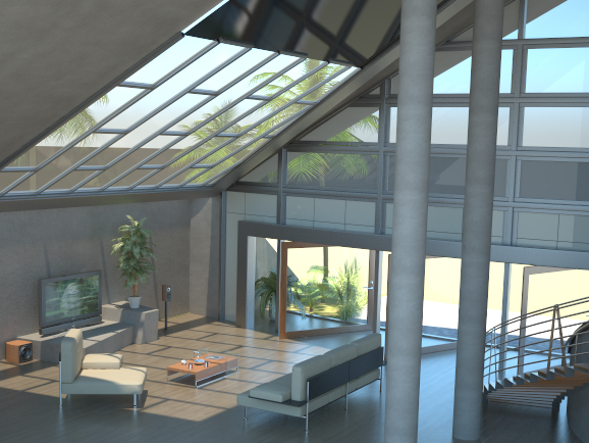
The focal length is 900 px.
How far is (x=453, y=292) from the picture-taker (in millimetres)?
17550

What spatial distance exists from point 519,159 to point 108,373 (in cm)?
774

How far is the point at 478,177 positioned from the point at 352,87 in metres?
4.82

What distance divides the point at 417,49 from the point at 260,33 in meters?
3.11

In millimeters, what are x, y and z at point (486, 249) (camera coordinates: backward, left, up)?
(-11969, -2542, -373)

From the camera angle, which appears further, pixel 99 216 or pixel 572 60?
pixel 99 216

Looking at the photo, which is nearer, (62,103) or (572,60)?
(62,103)

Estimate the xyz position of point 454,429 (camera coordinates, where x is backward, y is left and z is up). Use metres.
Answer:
(-12.27, -2.20, -2.84)

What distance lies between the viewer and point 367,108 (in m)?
17.2

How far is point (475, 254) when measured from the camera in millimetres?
11950

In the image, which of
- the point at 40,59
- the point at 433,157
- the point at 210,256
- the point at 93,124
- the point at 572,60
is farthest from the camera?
the point at 210,256

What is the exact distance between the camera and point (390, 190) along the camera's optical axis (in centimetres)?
1699

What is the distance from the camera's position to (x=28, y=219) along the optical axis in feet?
53.3

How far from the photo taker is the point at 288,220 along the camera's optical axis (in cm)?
1852

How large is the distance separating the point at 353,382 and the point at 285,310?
462 cm

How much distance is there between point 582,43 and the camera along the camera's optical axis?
15.0 m

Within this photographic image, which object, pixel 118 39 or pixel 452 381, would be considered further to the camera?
pixel 452 381

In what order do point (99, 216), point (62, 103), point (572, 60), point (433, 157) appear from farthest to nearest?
point (99, 216) → point (433, 157) → point (572, 60) → point (62, 103)

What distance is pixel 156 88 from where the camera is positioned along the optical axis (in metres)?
12.5

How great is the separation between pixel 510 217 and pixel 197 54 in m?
6.60

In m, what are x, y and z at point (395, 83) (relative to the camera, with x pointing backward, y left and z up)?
(-16.80, -1.87, 2.54)

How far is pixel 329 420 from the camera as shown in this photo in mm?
12905

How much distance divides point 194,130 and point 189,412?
4.67m
